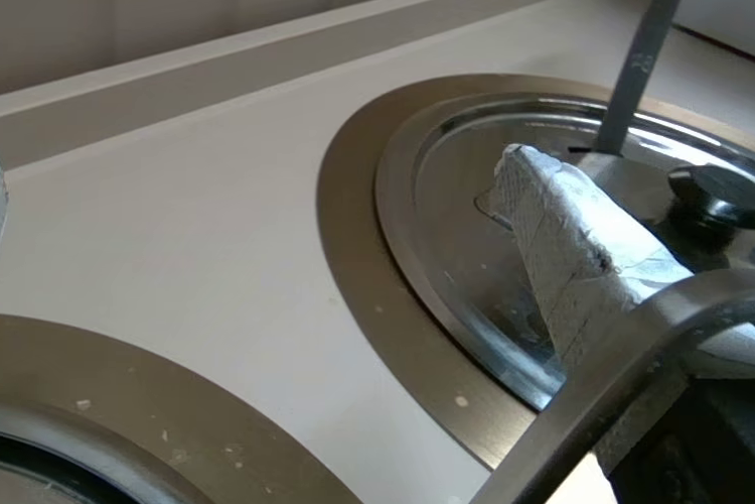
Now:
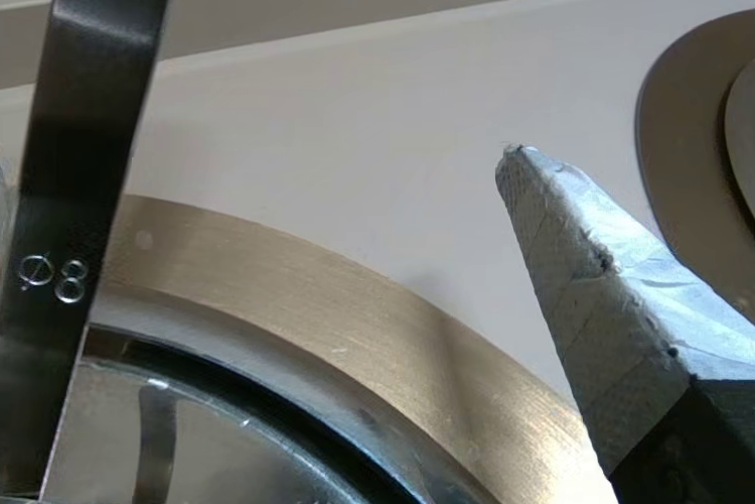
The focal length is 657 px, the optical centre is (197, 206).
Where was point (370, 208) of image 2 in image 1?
[108, 290]
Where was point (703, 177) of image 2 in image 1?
[358, 223]
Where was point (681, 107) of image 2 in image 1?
[345, 171]
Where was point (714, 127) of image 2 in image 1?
[368, 183]
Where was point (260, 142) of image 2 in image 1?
[20, 252]
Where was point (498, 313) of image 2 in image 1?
[203, 353]
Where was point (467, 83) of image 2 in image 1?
[188, 177]
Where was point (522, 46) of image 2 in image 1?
[232, 141]
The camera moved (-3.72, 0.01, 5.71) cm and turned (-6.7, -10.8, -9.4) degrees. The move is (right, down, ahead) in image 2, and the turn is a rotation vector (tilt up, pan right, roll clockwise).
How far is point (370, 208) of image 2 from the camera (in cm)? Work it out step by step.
Match in image 1: (108, 290)
Lens distortion: small
Corrected for the turn = (108, 290) rotated by (6.7, 10.8, 9.4) degrees = (226, 207)
Disparity in x = 226 − 370 = -144 px
Pixels from centre = 226 − 197 = 29 px
Depth = (focal length × move right − pixels from centre × move ahead) ÷ disparity = (657 × (-3.72) − 29 × 5.71) ÷ (-144) = (-2444.04 − 165.59) ÷ (-144) = -2609.63 ÷ (-144) = 18.1 cm
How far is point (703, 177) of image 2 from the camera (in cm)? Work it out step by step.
Match in image 1: (358, 223)
Lens distortion: small
Corrected for the turn = (358, 223) rotated by (6.7, 10.8, 9.4) degrees = (498, 183)
Disparity in x = 498 − 703 = -205 px
Pixels from centre = 498 − 197 = 301 px
Depth = (focal length × move right − pixels from centre × move ahead) ÷ disparity = (657 × (-3.72) − 301 × 5.71) ÷ (-205) = (-2444.04 − 1718.71) ÷ (-205) = -4162.75 ÷ (-205) = 20.3 cm
